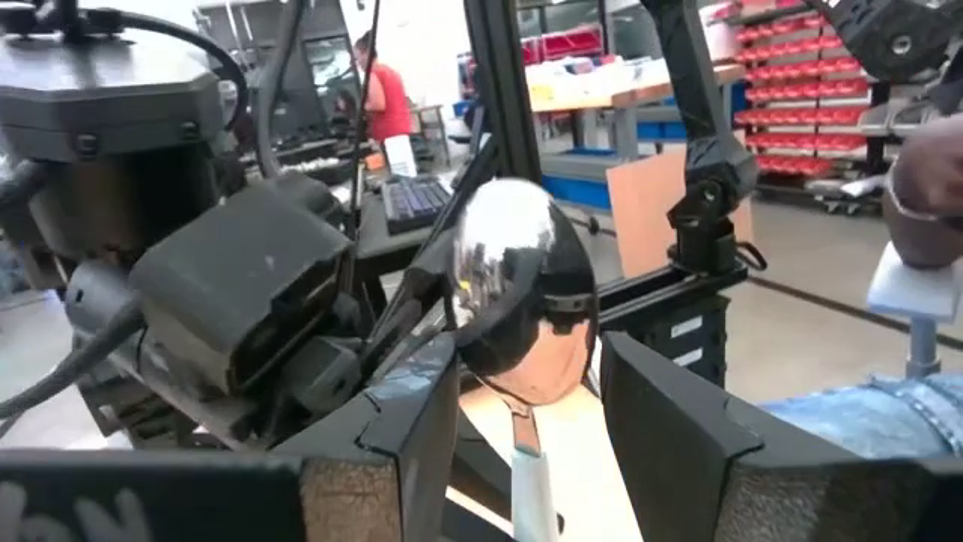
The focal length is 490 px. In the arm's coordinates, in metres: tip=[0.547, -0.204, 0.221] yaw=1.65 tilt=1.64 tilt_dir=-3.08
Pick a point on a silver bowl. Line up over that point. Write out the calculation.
Silver bowl: at (518, 279)
Where the gripper would land: (530, 360)
Offset right in the image ≈ 0.001 m
Offset up in the image ≈ -0.004 m
Image right, in the arm's axes = (cos(yaw), sin(yaw)) = (cos(1.65), sin(1.65)) = (-0.079, 0.997)
Image up, in the arm's axes = (-sin(yaw), cos(yaw)) = (-0.997, -0.079)
Move = offset right × image right + offset up × image up = 0.001 × (-0.079, 0.997) + (-0.004) × (-0.997, -0.079) = (0.004, 0.001) m
Goal = tip + move = (0.547, -0.204) + (0.004, 0.001) = (0.551, -0.203) m
Length of the move = √(0.004² + 0.001²) = 0.004 m
Lined up to begin with (within 0.02 m)? 0.004 < 0.02, so yes
